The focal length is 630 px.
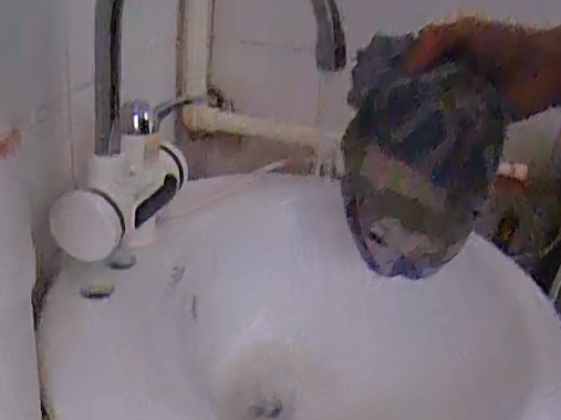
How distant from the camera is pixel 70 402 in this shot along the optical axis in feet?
1.828

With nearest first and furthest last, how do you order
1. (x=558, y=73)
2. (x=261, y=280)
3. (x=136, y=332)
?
(x=558, y=73)
(x=136, y=332)
(x=261, y=280)

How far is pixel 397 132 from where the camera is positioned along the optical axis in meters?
0.490

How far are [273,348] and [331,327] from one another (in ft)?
0.228

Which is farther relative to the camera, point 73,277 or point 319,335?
point 319,335

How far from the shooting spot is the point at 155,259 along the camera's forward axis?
2.056 feet

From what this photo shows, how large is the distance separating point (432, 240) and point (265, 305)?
0.756 ft

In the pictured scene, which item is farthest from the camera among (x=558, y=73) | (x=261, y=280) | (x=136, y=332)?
(x=261, y=280)

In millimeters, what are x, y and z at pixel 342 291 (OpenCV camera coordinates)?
(68, 89, 695)

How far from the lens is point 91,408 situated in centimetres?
57.0

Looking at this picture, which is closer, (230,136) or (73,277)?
(73,277)

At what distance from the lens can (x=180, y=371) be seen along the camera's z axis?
2.037 feet

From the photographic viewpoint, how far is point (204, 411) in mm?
627

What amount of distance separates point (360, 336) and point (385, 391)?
0.066m

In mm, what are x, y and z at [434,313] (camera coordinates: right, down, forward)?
(173, 116, 712)

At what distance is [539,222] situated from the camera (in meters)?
0.704

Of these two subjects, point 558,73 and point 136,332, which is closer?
point 558,73

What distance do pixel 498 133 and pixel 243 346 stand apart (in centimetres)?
33.0

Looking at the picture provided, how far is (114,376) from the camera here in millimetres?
584

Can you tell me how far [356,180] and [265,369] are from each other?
0.825 feet

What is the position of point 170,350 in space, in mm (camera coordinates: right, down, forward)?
(-106, 136, 615)

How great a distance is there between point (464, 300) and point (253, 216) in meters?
0.258

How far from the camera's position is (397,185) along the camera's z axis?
49.0 centimetres
